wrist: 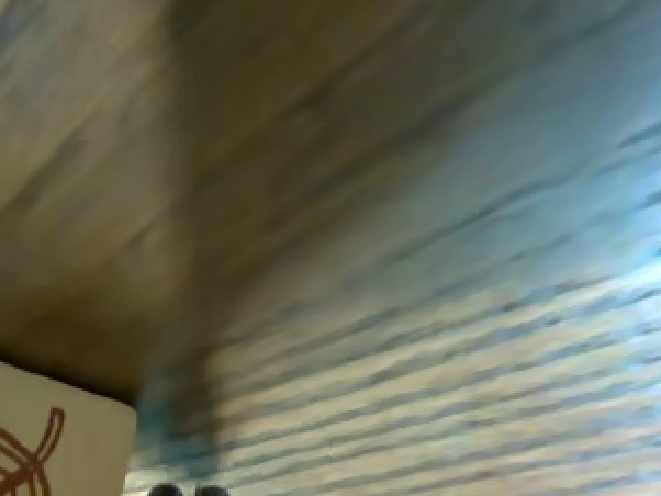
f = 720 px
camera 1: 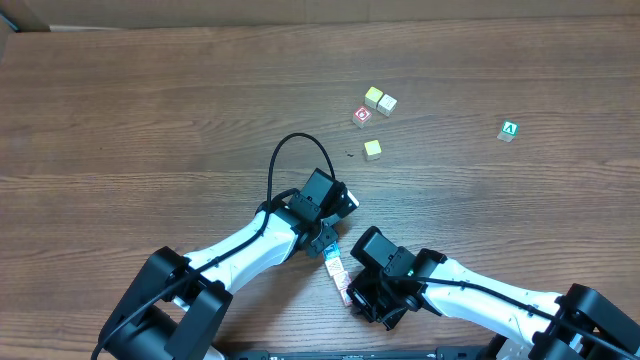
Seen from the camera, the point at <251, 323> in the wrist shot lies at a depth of 6.6 centimetres.
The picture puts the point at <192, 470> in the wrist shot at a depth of 9.5 centimetres.
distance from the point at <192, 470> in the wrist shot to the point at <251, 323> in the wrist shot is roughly 3.9 centimetres
